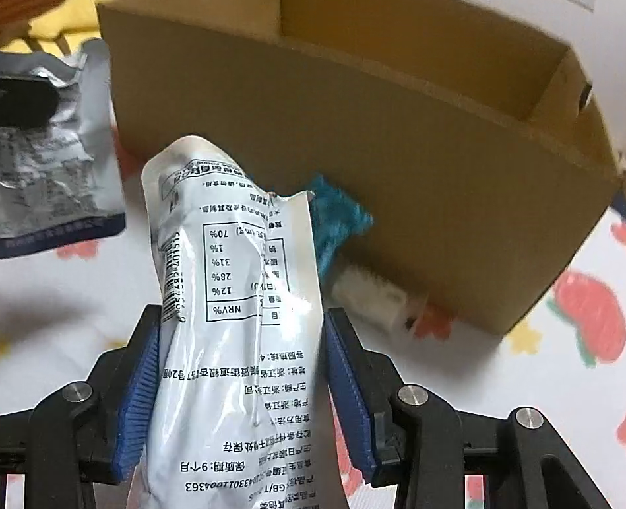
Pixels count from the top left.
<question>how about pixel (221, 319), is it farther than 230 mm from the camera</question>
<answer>No</answer>
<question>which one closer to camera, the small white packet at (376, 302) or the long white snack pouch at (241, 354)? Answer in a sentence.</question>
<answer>In the comparison between the small white packet at (376, 302) and the long white snack pouch at (241, 354), the closer to the camera is the long white snack pouch.</answer>
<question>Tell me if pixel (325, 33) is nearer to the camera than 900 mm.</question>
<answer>Yes</answer>
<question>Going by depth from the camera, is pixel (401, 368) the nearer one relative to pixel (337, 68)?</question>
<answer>No</answer>
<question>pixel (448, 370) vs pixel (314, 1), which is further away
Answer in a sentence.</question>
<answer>Between pixel (448, 370) and pixel (314, 1), the more distant from the lens is pixel (314, 1).</answer>
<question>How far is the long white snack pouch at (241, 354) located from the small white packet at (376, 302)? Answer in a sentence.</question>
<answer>distance from the long white snack pouch at (241, 354) to the small white packet at (376, 302) is roughly 128 mm</answer>
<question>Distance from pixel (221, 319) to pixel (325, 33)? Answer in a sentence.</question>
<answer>The Euclidean distance from pixel (325, 33) to pixel (221, 319) measures 368 mm.</answer>
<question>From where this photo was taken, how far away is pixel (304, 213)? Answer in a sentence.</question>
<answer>Pixel (304, 213) lies at roughly 123 mm from the camera.</answer>
